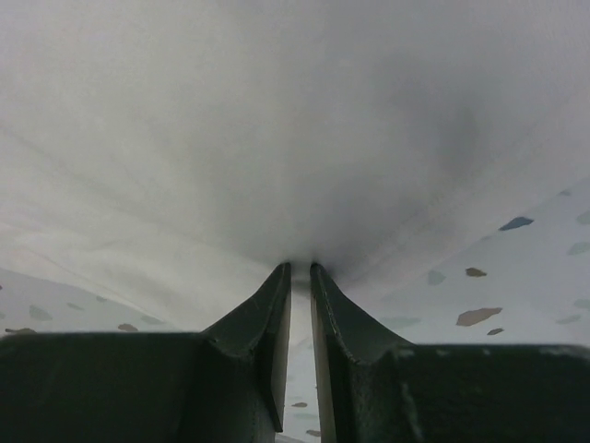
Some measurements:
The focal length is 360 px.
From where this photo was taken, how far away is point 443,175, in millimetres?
Somewhere near 112 millimetres.

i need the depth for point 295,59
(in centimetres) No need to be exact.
The depth is 9 centimetres.

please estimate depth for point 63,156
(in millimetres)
118 millimetres, roughly.

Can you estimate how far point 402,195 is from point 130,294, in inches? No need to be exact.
I'd say 5 inches.

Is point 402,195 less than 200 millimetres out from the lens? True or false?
True

